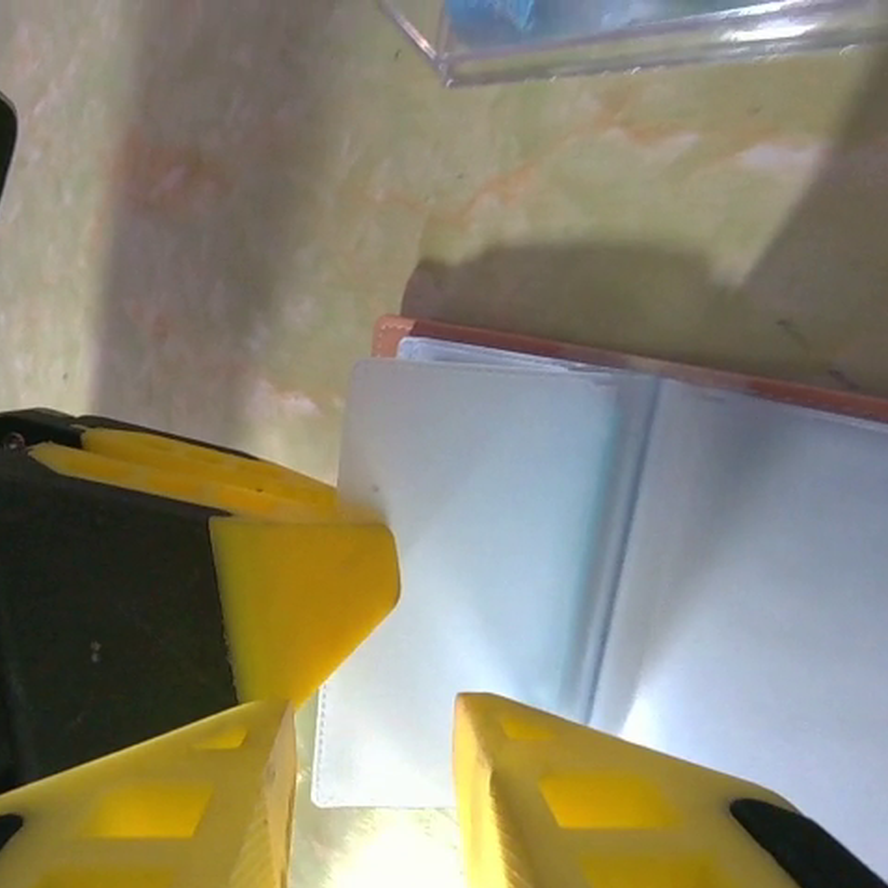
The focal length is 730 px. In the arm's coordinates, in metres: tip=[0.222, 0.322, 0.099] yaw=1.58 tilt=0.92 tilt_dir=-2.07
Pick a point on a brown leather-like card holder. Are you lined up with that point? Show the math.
Brown leather-like card holder: at (766, 615)
Going straight down, the gripper lands at: (663, 616)
Offset right in the picture ≈ 0.019 m
Offset up in the picture ≈ 0.004 m
Picture right, in the arm's axes = (cos(yaw), sin(yaw)) = (cos(1.58), sin(1.58)) = (-0.009, 1.000)
Picture up, in the arm's axes = (-sin(yaw), cos(yaw)) = (-1.000, -0.009)
Move = offset right × picture right + offset up × picture up = 0.019 × (-0.009, 1.000) + 0.004 × (-1.000, -0.009) = (-0.004, 0.019) m
Goal = tip + move = (0.222, 0.322) + (-0.004, 0.019) = (0.218, 0.341) m
Distance to move = √((-0.004)² + 0.019²) = 0.019 m
Lined up (within 0.02 m)? 0.019 < 0.02, so yes
